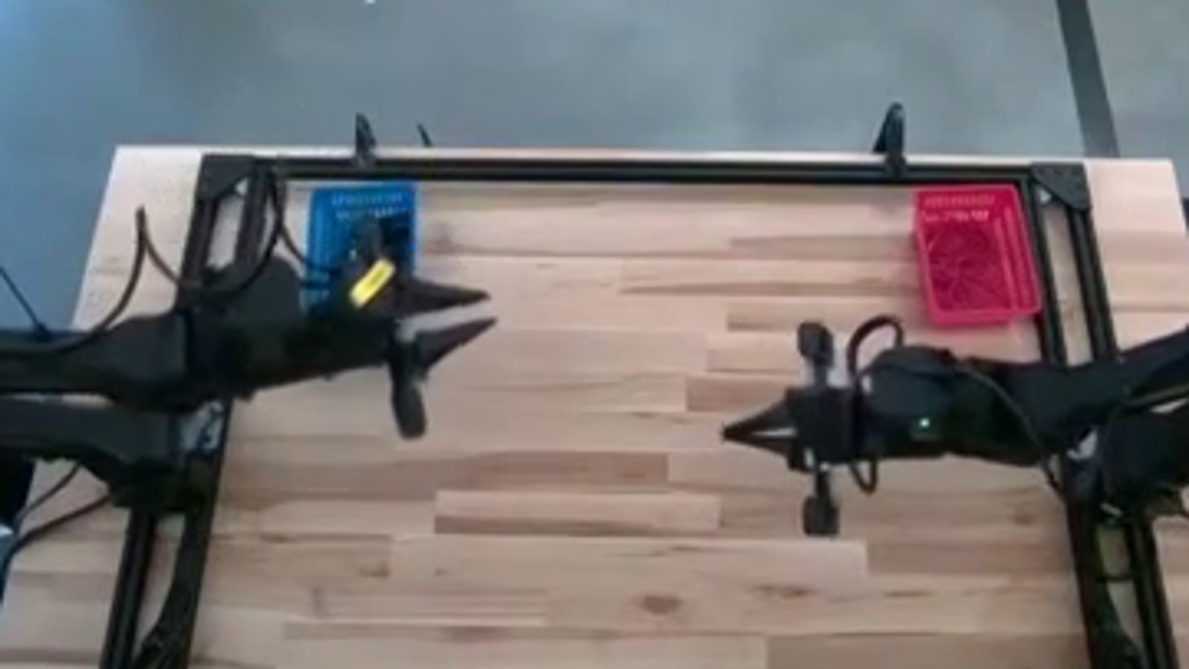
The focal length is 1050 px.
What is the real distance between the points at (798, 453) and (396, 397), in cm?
33.8
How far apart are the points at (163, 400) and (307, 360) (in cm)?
10.9
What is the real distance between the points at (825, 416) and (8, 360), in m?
0.603
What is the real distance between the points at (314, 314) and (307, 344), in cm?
2.5
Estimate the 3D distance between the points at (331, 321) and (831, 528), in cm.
43.9
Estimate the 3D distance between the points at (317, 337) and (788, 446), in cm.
39.4
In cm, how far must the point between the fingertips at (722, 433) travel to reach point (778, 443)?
6.1
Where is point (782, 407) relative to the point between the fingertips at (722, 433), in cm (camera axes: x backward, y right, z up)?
4.3, 4.6, 2.6
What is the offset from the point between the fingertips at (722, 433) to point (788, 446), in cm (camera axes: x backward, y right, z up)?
5.6, 5.0, -0.6
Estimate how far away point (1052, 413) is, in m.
0.797
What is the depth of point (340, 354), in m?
0.817
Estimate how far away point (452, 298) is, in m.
0.879
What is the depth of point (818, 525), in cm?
86.0
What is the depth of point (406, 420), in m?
0.815
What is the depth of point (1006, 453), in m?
0.810
